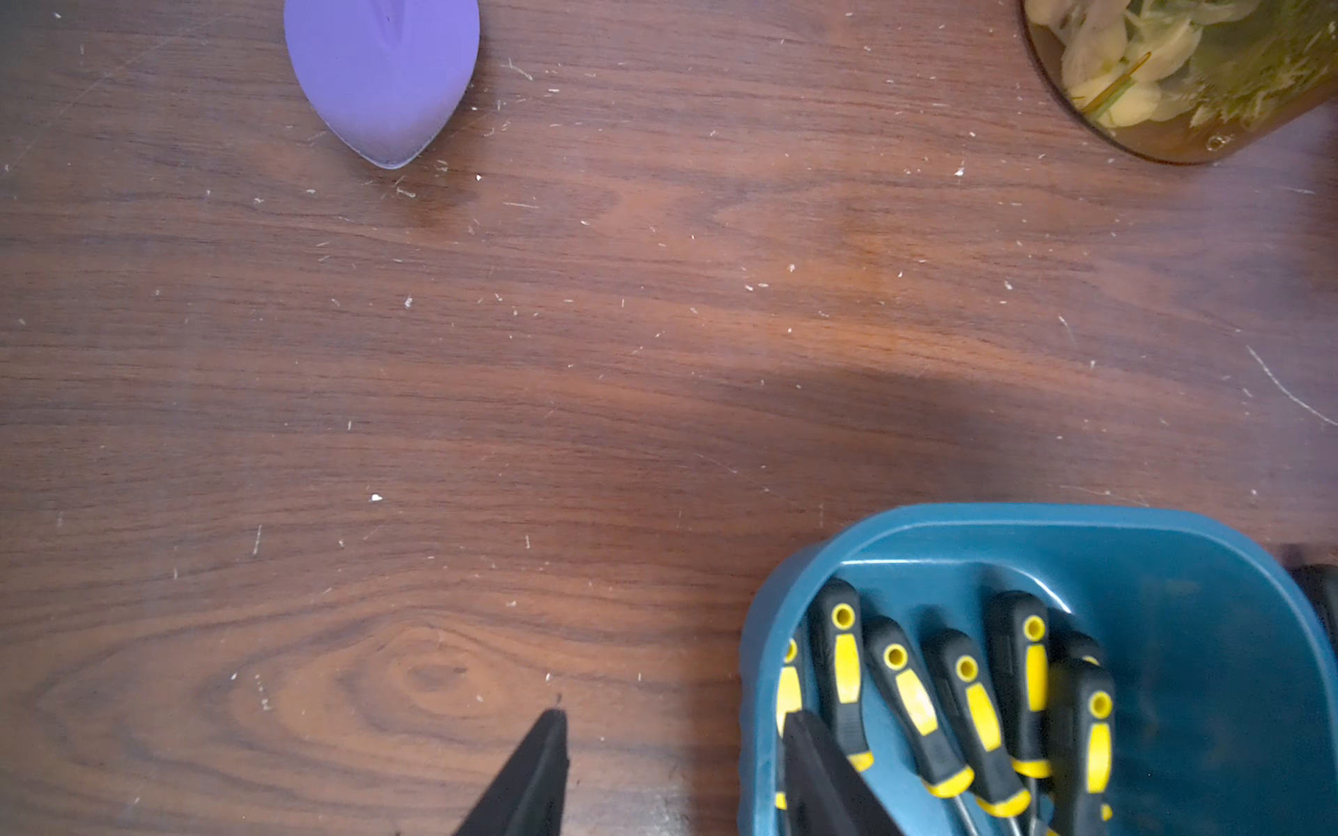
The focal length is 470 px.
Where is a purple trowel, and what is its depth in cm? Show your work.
Position in the image: (383, 56)
Edges: (300, 84), (467, 84)
Span in the image = 467 - 300 = 167 px
True span ~ 6.0 cm
Depth = focal length * true span / span in the image = 470 * 6.0 / 167 = 16.9 cm
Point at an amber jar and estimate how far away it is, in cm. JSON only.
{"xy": [1182, 76], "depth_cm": 19.4}
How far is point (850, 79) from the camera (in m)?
0.214
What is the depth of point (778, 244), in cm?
20.0
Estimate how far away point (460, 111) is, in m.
0.193
